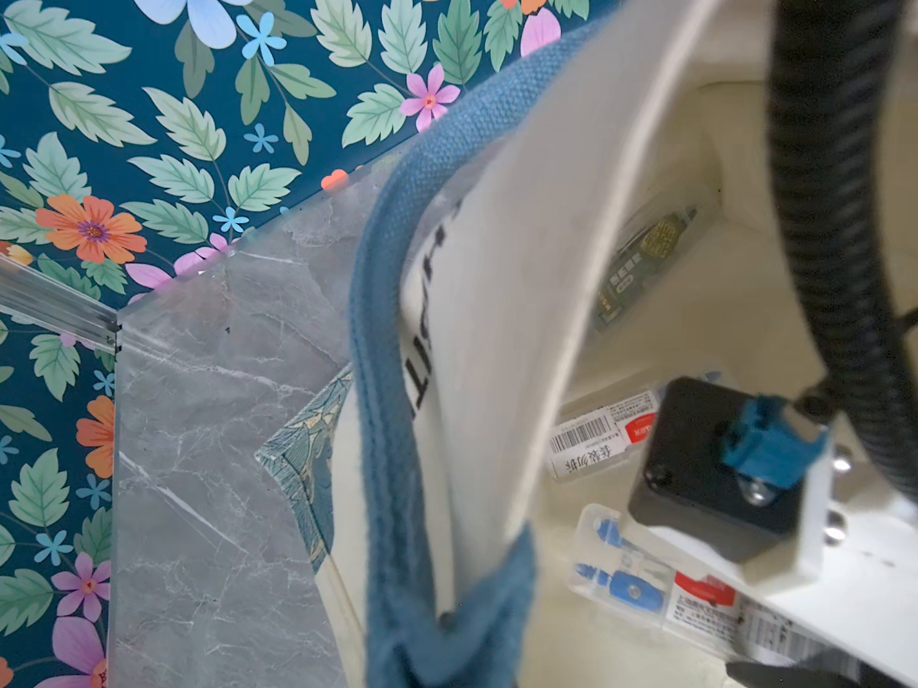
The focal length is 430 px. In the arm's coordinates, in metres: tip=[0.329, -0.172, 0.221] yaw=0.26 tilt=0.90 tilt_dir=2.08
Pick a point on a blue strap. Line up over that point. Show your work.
Blue strap: pixel (441, 673)
Going straight down, the gripper lands at: (571, 598)
Gap right in the picture ≈ 0.005 m, ignoring height (the point only appears left of the landing spot because of the viewpoint)
Gap up in the picture ≈ -0.002 m
Picture right, in the arm's axes = (cos(yaw), sin(yaw)) = (cos(0.26), sin(0.26)) = (0.966, 0.257)
Picture up, in the arm's axes = (-sin(yaw), cos(yaw)) = (-0.257, 0.966)
Move = gap right · picture right + gap up · picture up = 0.005 · (0.966, 0.257) + (-0.002) · (-0.257, 0.966) = (0.005, -0.001) m
New position = tip + move = (0.329, -0.172) + (0.005, -0.001) = (0.334, -0.173) m
Length of the move = √(0.005² + (-0.001)²) = 0.005 m
Lined up to begin with (within 0.02 m)? 0.005 < 0.02, so yes
